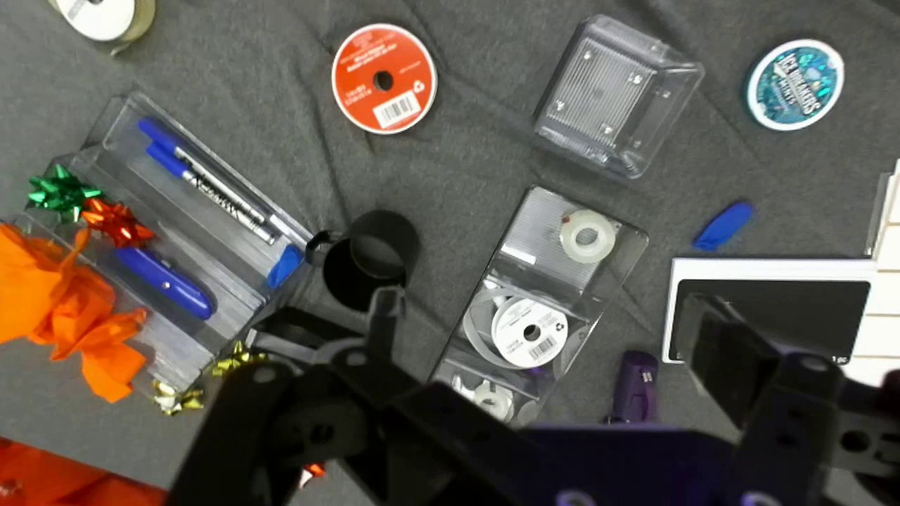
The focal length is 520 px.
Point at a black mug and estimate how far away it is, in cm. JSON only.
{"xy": [394, 235], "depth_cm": 50.8}
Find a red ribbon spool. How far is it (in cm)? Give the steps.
Location: (362, 74)
Edge pixels: (331, 79), (437, 79)
Apparent size = 437 − 331 = 106 px
Real size ≈ 10.4 cm
Distance from the camera = focal length × real size / apparent size = 520 × 10.4 / 106 = 51.0 cm
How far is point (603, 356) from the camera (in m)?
0.610
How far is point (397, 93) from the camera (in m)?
0.503
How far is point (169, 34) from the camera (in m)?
0.518
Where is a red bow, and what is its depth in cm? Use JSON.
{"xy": [116, 221], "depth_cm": 53.7}
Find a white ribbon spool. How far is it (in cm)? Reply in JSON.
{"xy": [513, 327], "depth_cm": 57.5}
